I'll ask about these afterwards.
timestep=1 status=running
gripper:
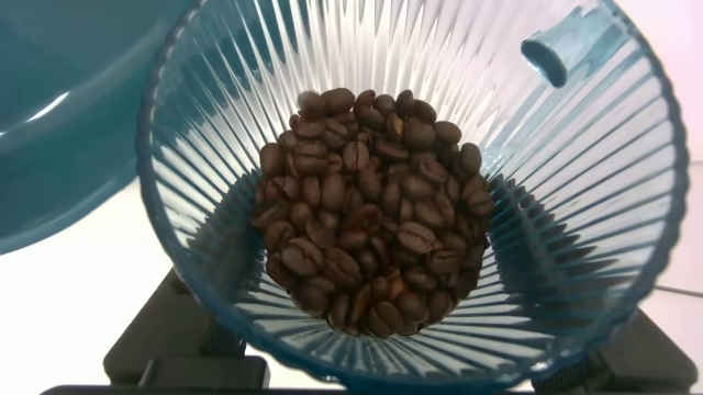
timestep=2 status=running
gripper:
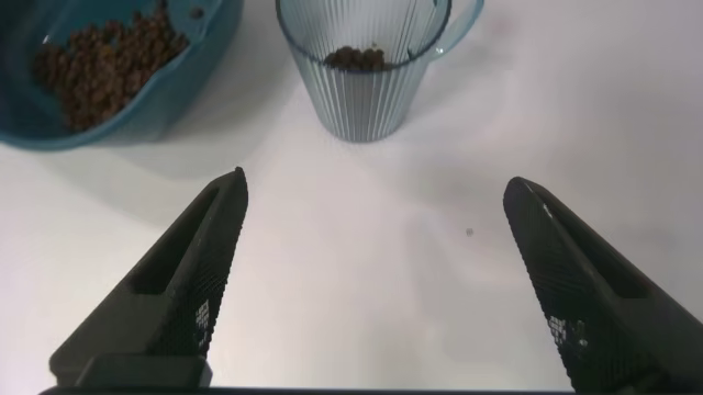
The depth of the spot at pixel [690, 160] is 26.3 cm.
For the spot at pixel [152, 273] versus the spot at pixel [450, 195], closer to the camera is the spot at pixel [152, 273].
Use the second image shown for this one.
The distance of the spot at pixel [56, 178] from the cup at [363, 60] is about 24.8 cm.
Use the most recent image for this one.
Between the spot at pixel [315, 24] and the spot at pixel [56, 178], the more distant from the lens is the spot at pixel [56, 178].
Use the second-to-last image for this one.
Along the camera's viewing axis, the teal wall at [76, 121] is 17.2 cm out.
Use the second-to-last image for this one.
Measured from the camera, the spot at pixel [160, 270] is 21.2 cm away.
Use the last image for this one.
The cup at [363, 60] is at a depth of 26.6 cm.
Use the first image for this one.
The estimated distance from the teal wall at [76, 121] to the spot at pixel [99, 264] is 7.6 cm.
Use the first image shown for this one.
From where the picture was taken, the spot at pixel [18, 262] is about 17.1 cm away.
